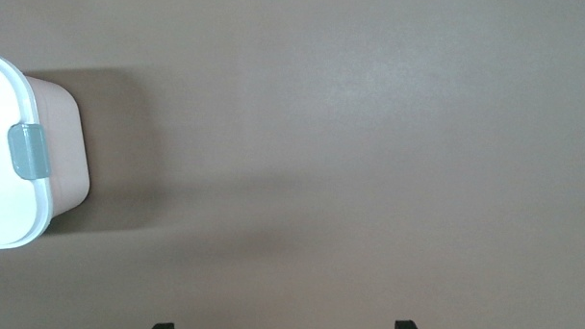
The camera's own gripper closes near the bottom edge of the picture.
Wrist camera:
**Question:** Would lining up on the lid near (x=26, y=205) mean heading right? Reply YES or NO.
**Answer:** NO.

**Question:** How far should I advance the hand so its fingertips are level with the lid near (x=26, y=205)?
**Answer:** 0.288 metres.

